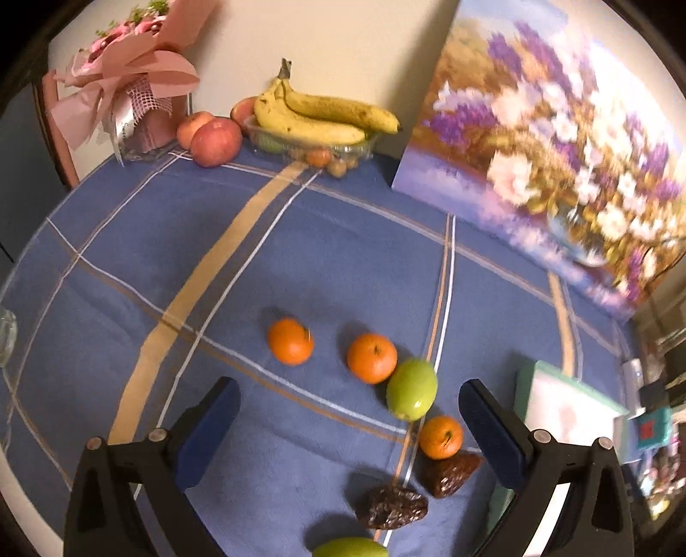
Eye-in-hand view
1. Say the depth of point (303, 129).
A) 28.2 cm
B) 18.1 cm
A
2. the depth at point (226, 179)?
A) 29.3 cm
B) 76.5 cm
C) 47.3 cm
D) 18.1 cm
A
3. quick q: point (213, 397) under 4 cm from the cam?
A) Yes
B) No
B
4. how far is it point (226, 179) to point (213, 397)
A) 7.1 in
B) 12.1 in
B
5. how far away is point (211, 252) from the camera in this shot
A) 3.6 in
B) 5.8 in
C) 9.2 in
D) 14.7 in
C
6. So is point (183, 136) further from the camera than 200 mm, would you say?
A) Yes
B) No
A
